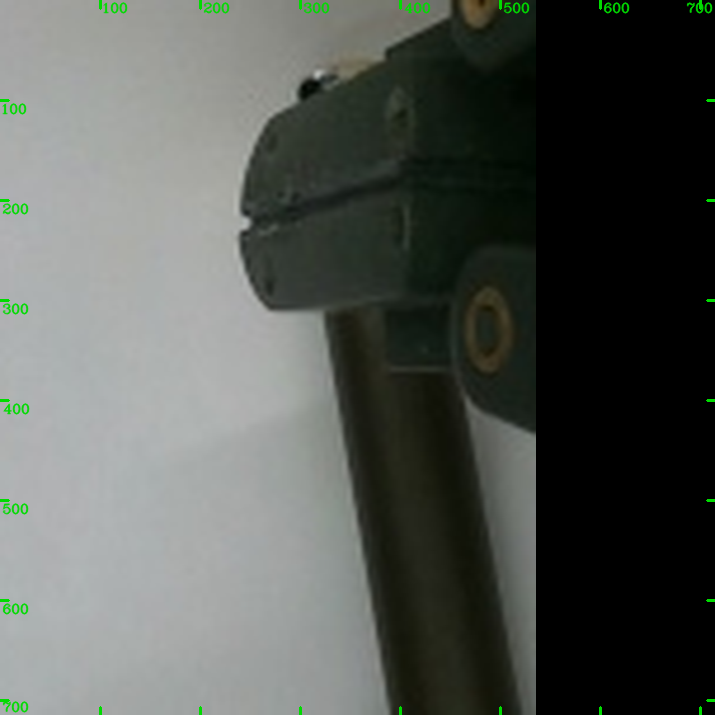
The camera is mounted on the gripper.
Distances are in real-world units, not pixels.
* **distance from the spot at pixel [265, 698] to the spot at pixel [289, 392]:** 1.9 inches
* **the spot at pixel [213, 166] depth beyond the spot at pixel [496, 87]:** 3.7 inches
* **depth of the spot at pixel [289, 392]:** 6.6 inches
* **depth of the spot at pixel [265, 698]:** 6.5 inches
